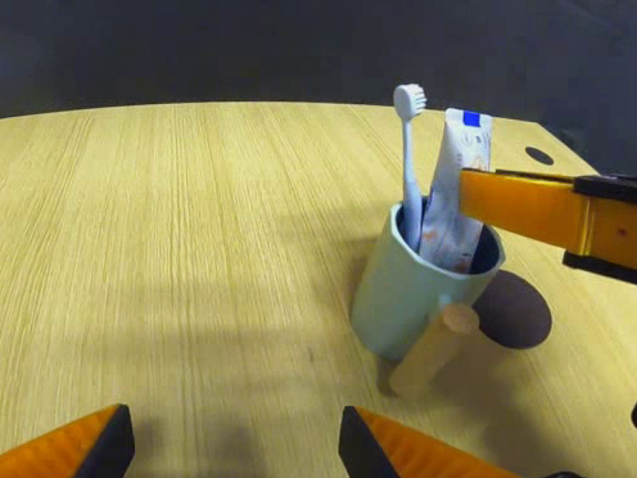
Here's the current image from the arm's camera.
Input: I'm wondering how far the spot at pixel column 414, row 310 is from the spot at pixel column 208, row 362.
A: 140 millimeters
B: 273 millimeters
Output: A
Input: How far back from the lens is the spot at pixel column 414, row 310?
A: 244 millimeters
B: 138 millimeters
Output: A
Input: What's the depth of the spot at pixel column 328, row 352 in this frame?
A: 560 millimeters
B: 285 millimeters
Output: B
